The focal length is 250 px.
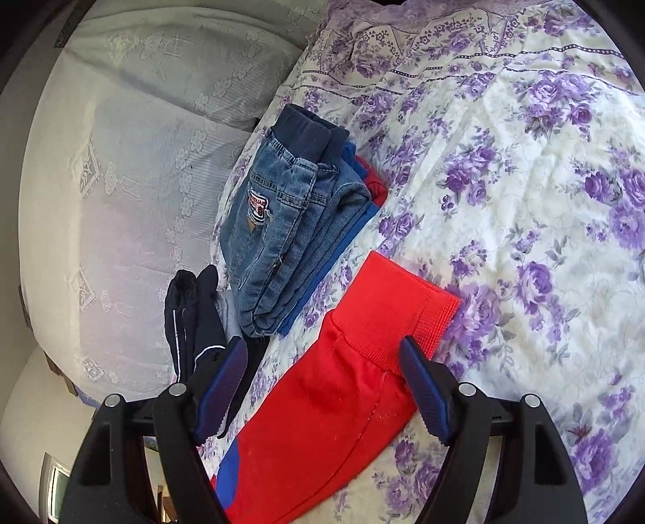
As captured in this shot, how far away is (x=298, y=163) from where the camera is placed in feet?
0.665

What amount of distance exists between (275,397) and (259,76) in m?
0.619

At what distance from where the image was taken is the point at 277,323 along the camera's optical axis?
301 millimetres

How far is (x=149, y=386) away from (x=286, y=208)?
1185 millimetres

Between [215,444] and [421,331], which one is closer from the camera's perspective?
[421,331]

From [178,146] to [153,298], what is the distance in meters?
0.503

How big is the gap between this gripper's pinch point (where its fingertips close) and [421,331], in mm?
50

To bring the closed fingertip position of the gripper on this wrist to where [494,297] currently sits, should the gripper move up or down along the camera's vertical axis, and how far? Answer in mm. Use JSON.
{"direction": "up", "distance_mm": 26}

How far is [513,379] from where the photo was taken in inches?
2.81

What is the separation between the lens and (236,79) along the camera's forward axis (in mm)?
407

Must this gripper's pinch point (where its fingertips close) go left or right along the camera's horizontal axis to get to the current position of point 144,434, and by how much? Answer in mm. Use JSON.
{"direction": "left", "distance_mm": 63}

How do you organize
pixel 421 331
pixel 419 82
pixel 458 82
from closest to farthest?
1. pixel 421 331
2. pixel 458 82
3. pixel 419 82

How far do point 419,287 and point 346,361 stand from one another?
2.47 inches

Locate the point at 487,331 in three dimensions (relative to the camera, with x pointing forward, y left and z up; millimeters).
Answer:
(93, -73, -26)

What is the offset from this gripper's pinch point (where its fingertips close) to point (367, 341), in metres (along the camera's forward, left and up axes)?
(0.011, -0.024, -0.002)

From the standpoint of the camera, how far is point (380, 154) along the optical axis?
258 mm

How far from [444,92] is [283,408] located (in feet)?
1.138

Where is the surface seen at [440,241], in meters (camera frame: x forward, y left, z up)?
(0.139, -0.071, 0.021)

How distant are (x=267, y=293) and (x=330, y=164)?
0.493ft

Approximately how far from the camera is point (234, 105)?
0.443 m

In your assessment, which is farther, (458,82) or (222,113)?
(222,113)

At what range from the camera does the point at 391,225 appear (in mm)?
194

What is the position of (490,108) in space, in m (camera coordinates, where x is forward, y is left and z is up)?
(0.118, -0.119, 0.120)

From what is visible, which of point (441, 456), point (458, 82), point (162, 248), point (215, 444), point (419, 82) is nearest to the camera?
point (441, 456)

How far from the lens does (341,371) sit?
0.491 feet

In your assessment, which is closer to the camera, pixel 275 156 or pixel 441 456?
pixel 441 456

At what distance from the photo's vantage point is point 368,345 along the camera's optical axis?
13.9 cm
